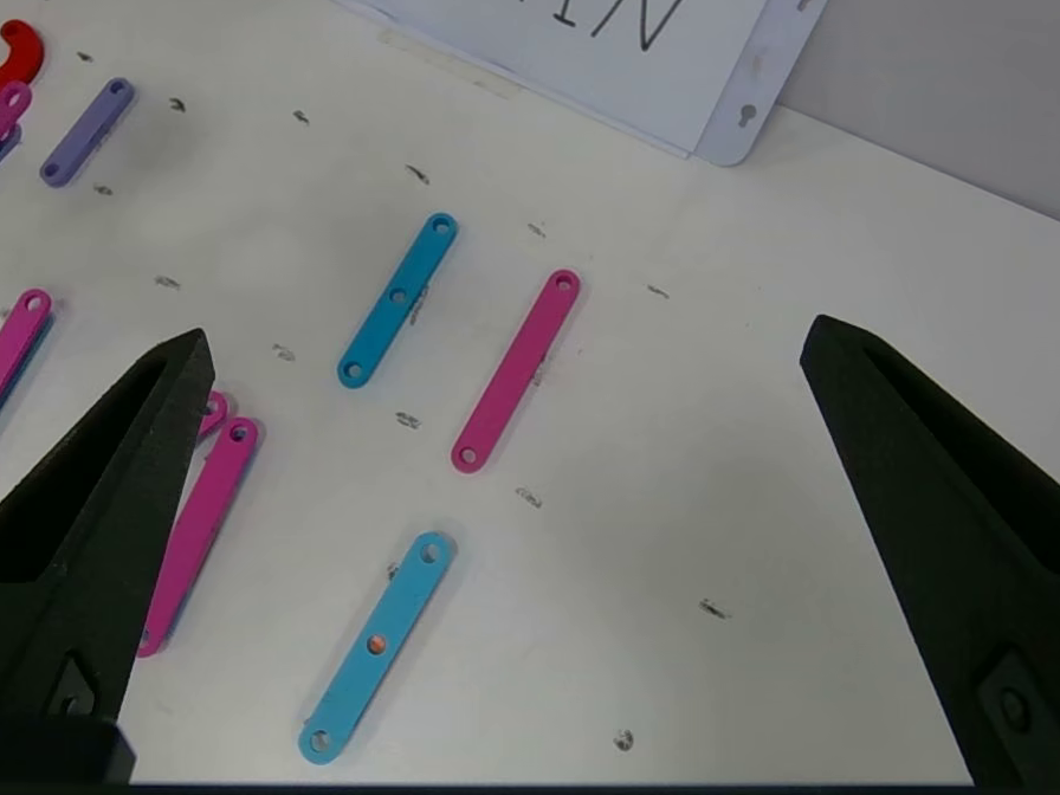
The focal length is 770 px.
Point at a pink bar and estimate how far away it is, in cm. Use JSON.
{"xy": [529, 349], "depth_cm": 42.1}
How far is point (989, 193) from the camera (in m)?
0.440
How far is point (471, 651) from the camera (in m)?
0.376
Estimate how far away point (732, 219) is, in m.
0.447
